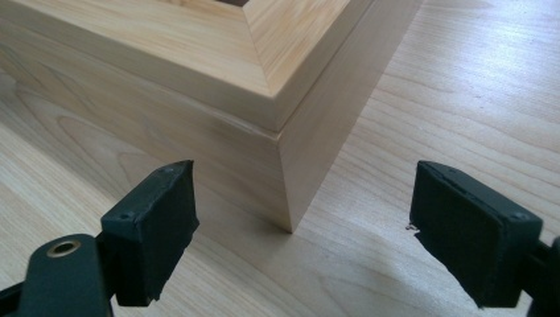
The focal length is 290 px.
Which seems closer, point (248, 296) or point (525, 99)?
point (248, 296)

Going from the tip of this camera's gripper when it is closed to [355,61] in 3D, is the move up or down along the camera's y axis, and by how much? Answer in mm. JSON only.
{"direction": "up", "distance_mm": 40}

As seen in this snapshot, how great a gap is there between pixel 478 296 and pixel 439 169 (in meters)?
0.03

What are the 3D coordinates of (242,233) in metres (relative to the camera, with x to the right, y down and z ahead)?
(-0.017, 0.035, 0.134)

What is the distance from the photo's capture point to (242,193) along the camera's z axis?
0.408ft

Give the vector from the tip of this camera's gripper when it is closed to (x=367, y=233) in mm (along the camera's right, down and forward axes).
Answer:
(31, 27, 16)

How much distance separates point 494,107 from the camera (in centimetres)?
15.7

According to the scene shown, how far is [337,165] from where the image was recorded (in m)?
0.15

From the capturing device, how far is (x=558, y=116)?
0.15 metres

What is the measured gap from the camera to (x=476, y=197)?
0.07m

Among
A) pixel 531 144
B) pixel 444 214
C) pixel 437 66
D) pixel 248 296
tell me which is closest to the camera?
pixel 444 214

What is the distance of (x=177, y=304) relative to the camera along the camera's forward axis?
0.396ft

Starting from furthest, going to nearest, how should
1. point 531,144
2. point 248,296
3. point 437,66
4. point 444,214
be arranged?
point 437,66
point 531,144
point 248,296
point 444,214

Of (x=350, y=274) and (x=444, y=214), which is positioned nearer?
(x=444, y=214)

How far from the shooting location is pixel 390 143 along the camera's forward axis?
0.497 ft

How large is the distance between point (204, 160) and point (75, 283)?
0.191 feet

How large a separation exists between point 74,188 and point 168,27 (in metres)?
0.12

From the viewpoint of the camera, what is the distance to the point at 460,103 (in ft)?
0.53

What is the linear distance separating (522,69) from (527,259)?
0.16m

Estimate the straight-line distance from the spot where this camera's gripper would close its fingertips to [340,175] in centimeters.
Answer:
3.9

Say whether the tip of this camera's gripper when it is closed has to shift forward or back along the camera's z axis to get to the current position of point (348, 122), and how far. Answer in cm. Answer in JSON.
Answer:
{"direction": "forward", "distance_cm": 3.1}

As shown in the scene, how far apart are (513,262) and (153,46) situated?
0.10 m

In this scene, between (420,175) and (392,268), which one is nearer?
(420,175)

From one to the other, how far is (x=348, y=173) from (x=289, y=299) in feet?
0.21

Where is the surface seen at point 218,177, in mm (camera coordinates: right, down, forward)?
(-24, 8, 112)

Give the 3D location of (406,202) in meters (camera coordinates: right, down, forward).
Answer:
(0.059, 0.021, 0.134)

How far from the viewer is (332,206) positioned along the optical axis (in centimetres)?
13.7
